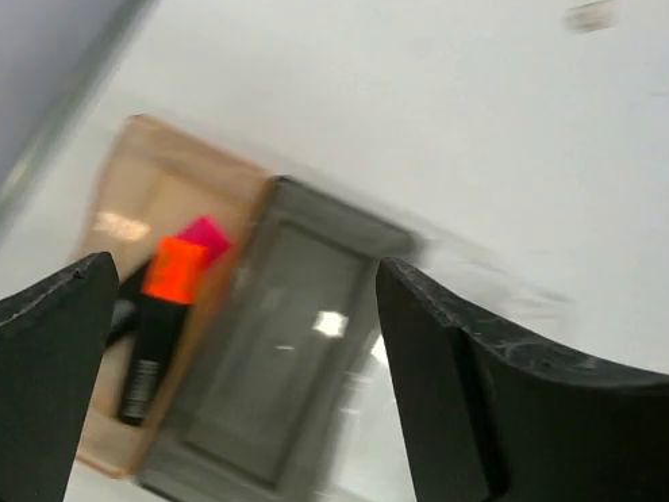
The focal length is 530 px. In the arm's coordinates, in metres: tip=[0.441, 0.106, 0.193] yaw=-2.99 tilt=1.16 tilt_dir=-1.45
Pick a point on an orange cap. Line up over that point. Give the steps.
Orange cap: pixel (172, 280)
Where the gripper would land: (240, 314)
Gap right in the image ~ -0.038 m
Gap up in the image ~ 0.017 m
Image right, in the arm's axes = (cos(yaw), sin(yaw)) = (cos(-2.99), sin(-2.99)) = (-0.989, -0.151)
Image up, in the arm's axes = (-sin(yaw), cos(yaw)) = (0.151, -0.989)
Move = gap right * image right + gap up * image up = -0.038 * (-0.989, -0.151) + 0.017 * (0.151, -0.989) = (0.040, -0.011) m
New position = tip + move = (0.441, 0.106) + (0.040, -0.011) = (0.481, 0.095) m
Distance to move = sqrt(0.040**2 + (-0.011)**2) = 0.041 m
Lined up already (within 0.02 m)? 0.041 >= 0.02, so no
